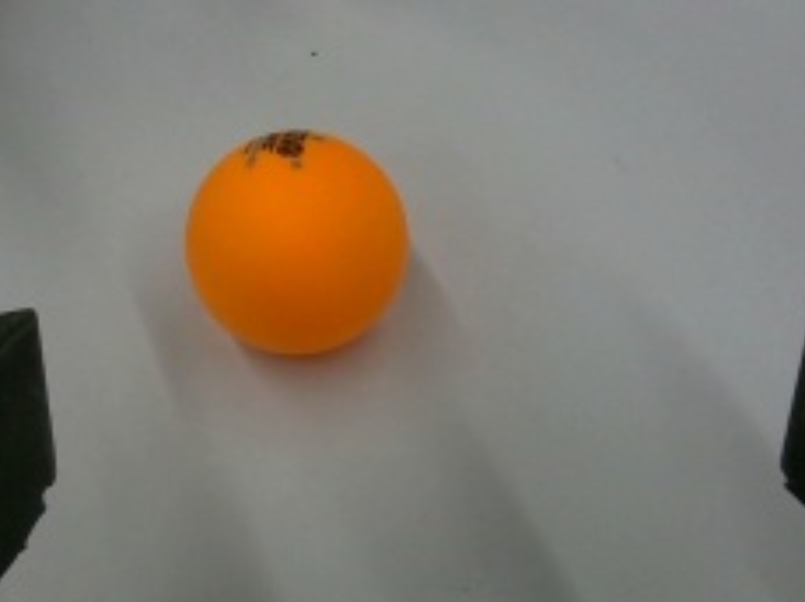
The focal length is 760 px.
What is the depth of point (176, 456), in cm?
13.6
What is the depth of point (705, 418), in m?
0.144
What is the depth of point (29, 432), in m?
0.079
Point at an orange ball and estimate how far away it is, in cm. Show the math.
Pixel: (299, 239)
Edges: (219, 165), (375, 321)
Size in the image = √((375 - 219)² + (321 - 165)²) = 221 px
Real size ≈ 3.7 cm
Depth = focal length × real size / size in the image = 760 × 3.7 / 221 = 12.7 cm
